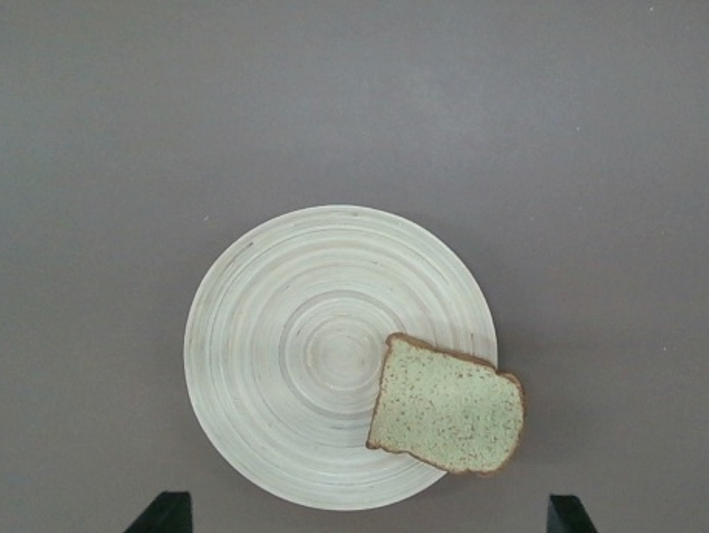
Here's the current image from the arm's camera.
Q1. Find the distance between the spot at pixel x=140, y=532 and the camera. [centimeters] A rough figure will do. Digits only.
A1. 13

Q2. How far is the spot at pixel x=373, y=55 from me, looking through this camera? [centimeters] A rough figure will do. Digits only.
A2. 57

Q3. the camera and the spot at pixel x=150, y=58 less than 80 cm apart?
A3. Yes.

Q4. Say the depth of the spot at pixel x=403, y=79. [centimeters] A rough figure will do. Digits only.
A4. 57

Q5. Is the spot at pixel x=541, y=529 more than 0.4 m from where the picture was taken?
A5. Yes.

